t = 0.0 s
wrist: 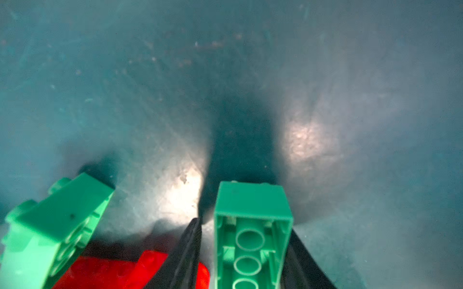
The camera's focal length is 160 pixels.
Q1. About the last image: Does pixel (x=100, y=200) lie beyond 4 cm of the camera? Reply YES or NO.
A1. YES

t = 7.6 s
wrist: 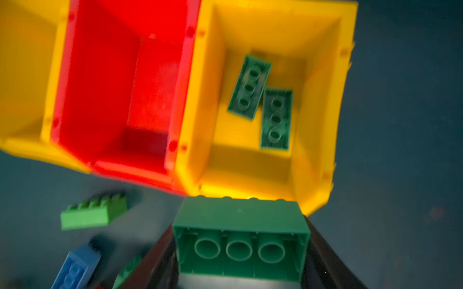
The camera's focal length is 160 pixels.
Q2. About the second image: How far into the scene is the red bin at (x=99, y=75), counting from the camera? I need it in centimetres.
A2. Close to 17.0 cm.

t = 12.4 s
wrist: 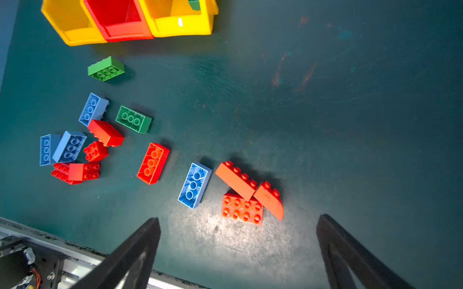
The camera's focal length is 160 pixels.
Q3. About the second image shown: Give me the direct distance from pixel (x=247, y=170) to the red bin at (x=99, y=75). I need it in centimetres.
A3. It comes to 18.8 cm.

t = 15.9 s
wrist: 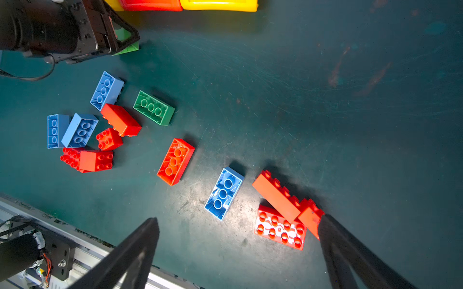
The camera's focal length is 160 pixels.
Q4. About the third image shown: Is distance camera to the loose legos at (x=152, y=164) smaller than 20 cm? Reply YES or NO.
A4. NO

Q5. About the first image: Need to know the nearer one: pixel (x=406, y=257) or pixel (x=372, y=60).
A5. Pixel (x=372, y=60), by the look of it.

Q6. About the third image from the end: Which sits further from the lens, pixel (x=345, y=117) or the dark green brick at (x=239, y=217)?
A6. Pixel (x=345, y=117), I'd say.

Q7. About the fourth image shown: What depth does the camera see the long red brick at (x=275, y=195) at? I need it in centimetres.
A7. It's about 20.7 cm away.

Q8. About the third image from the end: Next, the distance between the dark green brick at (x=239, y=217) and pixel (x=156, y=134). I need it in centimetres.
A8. Looks like 17.4 cm.

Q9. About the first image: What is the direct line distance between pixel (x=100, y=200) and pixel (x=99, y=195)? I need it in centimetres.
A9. Roughly 0.3 cm.

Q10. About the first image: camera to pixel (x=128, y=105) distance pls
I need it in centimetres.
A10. It's 7.7 cm away.

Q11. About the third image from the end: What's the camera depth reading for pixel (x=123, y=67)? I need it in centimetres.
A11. The camera is 19.6 cm from pixel (x=123, y=67).

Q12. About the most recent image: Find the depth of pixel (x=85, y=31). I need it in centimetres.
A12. Estimated at 20.3 cm.

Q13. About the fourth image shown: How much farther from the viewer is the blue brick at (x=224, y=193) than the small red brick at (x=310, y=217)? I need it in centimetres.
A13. Approximately 4.6 cm.

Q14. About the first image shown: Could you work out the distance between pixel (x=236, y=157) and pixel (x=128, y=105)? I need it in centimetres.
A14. Approximately 5.8 cm.

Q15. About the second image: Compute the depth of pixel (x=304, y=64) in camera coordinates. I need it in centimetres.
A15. About 19.2 cm from the camera.

